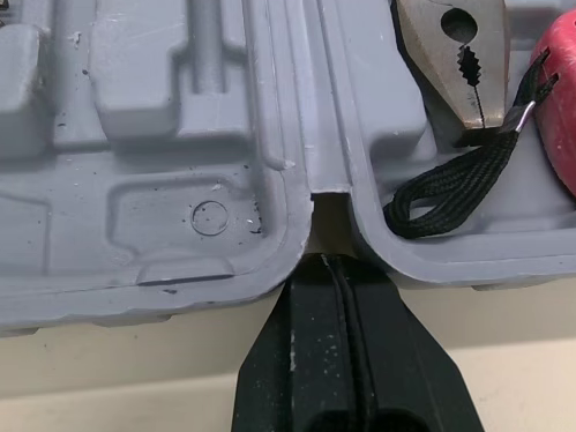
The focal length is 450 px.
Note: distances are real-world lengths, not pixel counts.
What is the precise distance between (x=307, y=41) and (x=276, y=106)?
19 millimetres

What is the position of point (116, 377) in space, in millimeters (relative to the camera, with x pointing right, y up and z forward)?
(-35, -32, 90)

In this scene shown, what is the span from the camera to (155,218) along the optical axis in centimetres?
9.5

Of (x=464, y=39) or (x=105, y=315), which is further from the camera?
(x=464, y=39)

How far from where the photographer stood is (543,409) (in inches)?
3.72

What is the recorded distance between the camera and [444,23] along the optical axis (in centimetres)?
10.5

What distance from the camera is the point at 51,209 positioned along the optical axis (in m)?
0.095

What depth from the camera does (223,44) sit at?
10.3cm

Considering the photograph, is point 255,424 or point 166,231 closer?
point 255,424

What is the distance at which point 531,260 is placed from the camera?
0.082 metres

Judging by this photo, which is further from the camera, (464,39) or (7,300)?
(464,39)

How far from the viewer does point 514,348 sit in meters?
0.097

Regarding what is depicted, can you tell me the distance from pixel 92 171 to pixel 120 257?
0.067 ft

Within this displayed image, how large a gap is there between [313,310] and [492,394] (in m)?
0.051

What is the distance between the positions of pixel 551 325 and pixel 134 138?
100 mm

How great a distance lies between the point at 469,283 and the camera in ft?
0.267

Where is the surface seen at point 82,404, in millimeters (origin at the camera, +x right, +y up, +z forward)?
(-41, -38, 89)

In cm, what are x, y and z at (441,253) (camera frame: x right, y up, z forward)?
(2.8, -0.7, 8.2)

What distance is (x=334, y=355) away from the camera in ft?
0.207

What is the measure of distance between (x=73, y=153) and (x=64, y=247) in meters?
0.021
